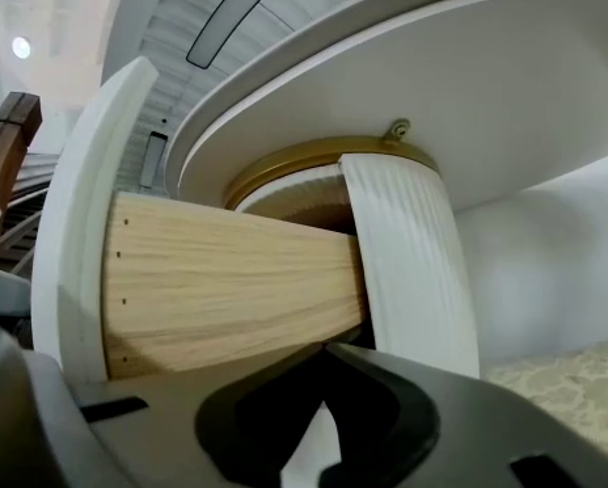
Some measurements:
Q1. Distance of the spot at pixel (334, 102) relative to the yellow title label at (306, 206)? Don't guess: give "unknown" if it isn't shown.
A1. unknown

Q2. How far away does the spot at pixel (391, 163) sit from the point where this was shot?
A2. 18.1 cm

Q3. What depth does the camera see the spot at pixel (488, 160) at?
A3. 22.2 cm

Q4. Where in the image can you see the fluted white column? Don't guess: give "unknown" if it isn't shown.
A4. (410, 260)

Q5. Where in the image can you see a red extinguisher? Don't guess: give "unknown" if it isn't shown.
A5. unknown

